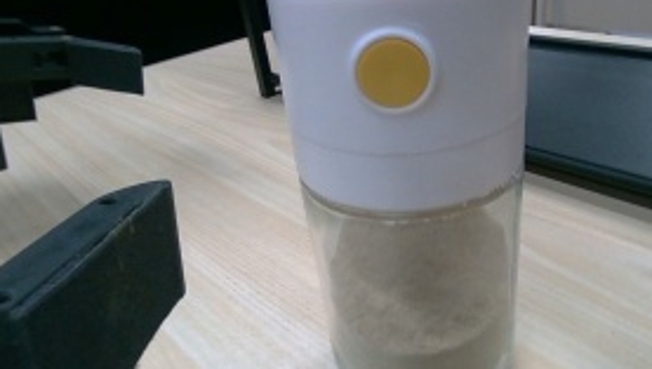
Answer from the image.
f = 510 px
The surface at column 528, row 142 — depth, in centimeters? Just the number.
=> 31.4
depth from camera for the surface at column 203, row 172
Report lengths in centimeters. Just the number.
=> 34.1
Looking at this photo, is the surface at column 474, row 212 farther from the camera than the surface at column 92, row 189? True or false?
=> false
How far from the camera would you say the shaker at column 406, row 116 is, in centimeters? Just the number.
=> 11.1
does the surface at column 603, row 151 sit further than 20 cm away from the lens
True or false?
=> true
